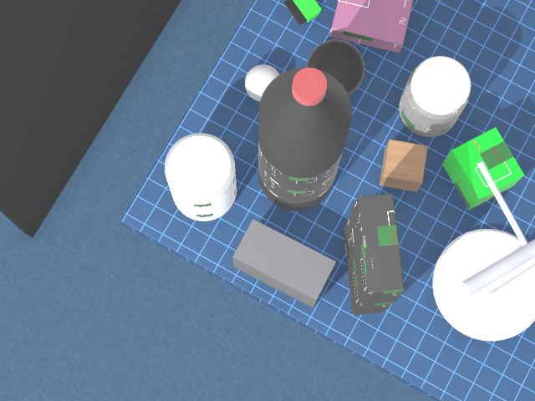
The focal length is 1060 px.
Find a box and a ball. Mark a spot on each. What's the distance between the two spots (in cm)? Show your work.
Box: pixel (469, 170), depth ≈ 116.2 cm
Ball: pixel (259, 80), depth ≈ 120.3 cm
Difference in the image plane ≈ 25.3 cm
Depth difference = 120.3 - 116.2 = 4.1 cm
Distance = sqrt(difference in the image plane^2 + depth difference^2) = sqrt(25.3^2 + 4.1^2) = 25.6 cm
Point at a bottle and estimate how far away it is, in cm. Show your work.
Location: (302, 137)
Opposite edges: (258, 138), (345, 140)
Apparent size = sqrt((345 - 258)^2 + (140 - 138)^2) = 87 px
Physical size ≈ 8.7 cm
Depth = focal length * physical size / apparent size = 1060 * 8.7 / 87 = 106.0 cm
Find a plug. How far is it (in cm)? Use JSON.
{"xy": [303, 9], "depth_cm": 125.9}
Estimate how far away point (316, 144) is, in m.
0.975
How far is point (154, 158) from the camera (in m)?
2.107
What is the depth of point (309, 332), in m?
2.031
